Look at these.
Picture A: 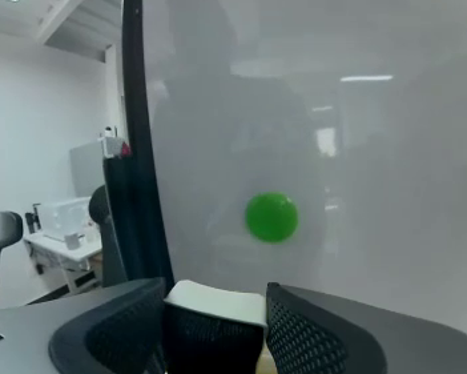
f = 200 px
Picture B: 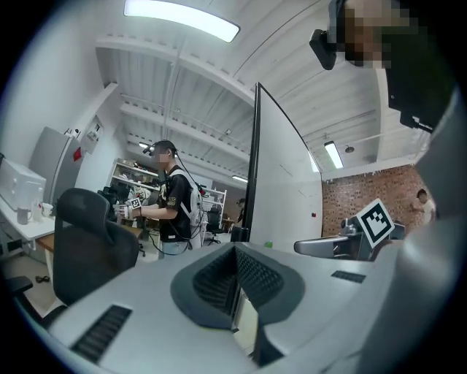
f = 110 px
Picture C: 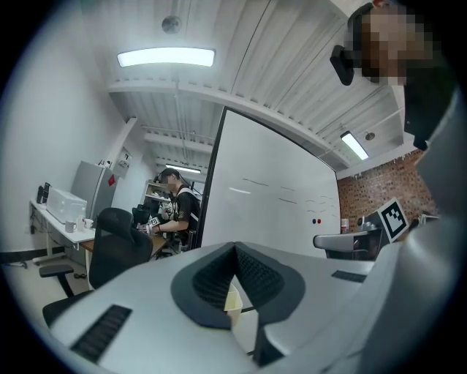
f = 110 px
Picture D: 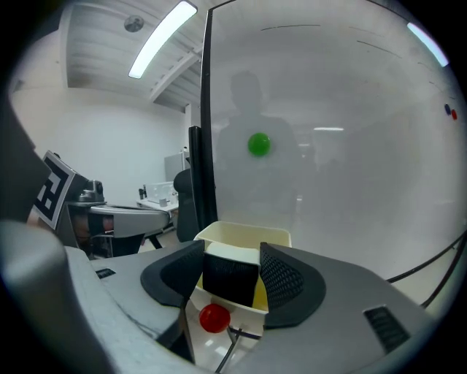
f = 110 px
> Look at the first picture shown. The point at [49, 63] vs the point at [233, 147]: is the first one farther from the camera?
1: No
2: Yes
2
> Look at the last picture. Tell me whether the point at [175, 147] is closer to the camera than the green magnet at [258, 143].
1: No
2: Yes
1
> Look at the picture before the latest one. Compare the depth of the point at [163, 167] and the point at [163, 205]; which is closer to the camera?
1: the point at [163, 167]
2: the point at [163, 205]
2
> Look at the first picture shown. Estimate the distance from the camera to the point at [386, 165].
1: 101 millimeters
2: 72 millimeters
1
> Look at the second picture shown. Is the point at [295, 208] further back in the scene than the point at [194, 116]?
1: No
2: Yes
1
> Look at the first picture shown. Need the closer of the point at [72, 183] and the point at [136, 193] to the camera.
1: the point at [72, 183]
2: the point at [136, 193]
2
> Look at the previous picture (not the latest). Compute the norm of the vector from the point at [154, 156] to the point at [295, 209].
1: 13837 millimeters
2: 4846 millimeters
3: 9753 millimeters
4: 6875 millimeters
2
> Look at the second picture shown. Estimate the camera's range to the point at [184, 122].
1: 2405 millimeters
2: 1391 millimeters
1
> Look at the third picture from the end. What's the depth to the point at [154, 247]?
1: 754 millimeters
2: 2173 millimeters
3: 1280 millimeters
2
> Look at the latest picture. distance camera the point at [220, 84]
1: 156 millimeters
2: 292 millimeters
1
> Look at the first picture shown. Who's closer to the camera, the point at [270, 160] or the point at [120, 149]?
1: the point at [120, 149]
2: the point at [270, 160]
2
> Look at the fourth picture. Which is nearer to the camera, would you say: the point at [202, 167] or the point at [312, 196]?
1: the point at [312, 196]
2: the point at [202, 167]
1
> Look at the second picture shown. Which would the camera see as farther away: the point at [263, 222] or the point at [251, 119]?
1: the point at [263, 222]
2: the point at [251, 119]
2
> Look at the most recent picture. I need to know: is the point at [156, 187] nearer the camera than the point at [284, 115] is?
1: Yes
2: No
2
